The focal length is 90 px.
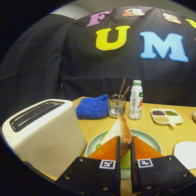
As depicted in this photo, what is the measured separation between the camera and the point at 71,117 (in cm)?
19.1

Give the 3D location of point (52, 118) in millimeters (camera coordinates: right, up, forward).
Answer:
(-84, -38, 142)

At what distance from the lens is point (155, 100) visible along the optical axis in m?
0.55

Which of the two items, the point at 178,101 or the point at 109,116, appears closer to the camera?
the point at 109,116

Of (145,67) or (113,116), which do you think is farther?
(145,67)

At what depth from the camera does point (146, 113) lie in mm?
434

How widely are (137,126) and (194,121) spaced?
1.070 feet

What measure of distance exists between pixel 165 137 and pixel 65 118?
0.32m

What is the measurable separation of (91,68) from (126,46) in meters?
0.35

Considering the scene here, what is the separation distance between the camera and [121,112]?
1.359 feet

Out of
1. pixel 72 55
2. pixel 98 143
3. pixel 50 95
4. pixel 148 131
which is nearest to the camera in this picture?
pixel 98 143

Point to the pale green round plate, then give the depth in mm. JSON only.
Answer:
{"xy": [150, 137], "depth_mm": 207}

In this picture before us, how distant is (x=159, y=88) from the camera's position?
0.51 metres

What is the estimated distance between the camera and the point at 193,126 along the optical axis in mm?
205

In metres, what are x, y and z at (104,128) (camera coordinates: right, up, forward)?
(0.022, -0.142, 0.340)

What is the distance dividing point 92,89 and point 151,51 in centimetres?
59.4

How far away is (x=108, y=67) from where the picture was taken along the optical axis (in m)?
0.67

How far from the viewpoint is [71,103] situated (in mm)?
197
